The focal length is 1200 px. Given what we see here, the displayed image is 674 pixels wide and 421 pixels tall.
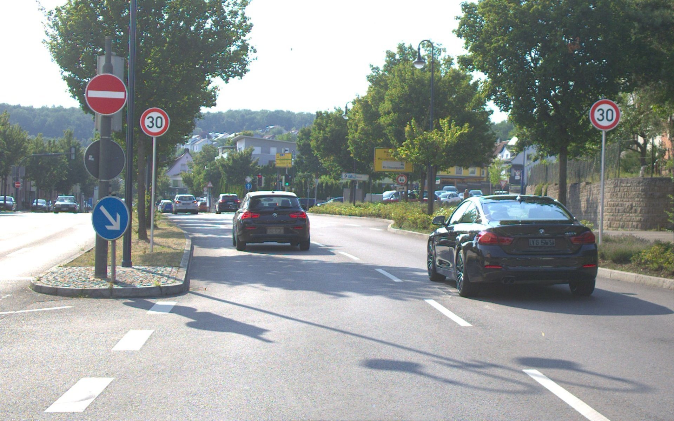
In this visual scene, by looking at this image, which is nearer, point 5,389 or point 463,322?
point 5,389

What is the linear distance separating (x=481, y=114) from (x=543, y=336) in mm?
39429

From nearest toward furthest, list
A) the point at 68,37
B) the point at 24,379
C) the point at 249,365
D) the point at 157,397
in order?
1. the point at 157,397
2. the point at 24,379
3. the point at 249,365
4. the point at 68,37

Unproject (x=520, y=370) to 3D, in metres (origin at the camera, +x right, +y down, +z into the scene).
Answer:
(1.54, 1.36, 10.01)

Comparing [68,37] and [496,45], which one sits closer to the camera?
[496,45]

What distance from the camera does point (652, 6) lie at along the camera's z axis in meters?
26.5

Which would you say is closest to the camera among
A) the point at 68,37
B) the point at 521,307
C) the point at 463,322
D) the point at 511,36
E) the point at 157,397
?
the point at 157,397

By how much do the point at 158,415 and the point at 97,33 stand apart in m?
21.1

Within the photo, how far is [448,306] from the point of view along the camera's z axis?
1521 centimetres

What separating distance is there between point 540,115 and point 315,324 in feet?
45.4

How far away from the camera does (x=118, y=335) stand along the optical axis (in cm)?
1196

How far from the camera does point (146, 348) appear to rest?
36.7ft

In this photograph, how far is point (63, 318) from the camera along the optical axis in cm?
1356

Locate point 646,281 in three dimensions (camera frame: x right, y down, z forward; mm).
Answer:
(4864, 1164, 18791)

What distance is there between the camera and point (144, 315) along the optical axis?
45.7 ft

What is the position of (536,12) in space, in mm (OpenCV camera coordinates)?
(4201, -4010, 25031)

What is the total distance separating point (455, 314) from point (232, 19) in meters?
15.9

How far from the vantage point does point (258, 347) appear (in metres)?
11.2

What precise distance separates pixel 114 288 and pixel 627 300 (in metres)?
6.82

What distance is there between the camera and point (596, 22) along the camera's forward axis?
2431cm

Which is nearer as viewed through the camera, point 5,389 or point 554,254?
point 5,389

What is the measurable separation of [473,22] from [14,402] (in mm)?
19964

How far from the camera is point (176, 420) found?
7.83 metres
